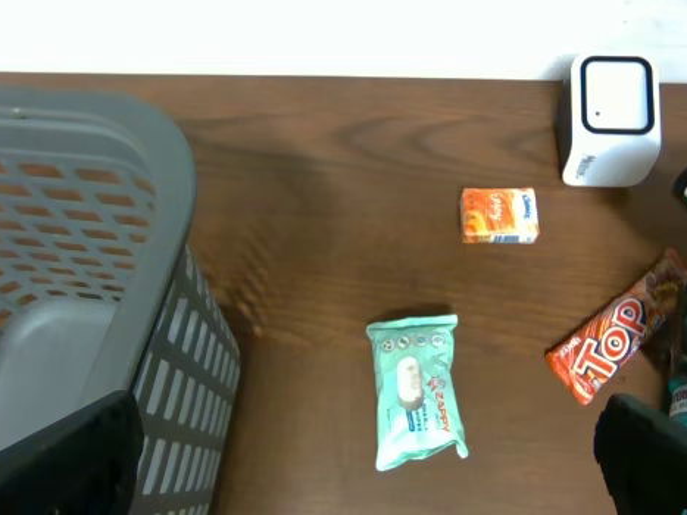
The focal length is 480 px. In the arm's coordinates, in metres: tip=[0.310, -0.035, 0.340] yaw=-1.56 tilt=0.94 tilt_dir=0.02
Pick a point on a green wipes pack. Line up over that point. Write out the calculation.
Green wipes pack: pixel (412, 340)
Where the gripper would land: (369, 482)
Error right in the image ≈ 0.038 m
Error up in the image ≈ 0.114 m
Image right, in the arm's axes = (cos(yaw), sin(yaw)) = (cos(-1.56), sin(-1.56)) = (0.011, -1.000)
Image up, in the arm's axes = (-sin(yaw), cos(yaw)) = (1.000, 0.011)
Move = error right × image right + error up × image up = 0.038 × (0.011, -1.000) + 0.114 × (1.000, 0.011) = (0.114, -0.037) m
Target = tip + move = (0.310, -0.035) + (0.114, -0.037) = (0.424, -0.072) m
Distance to move = √(0.114² + (-0.037)²) = 0.120 m
Lined up before the move (within 0.02 m)? 0.120 ≥ 0.02, so no
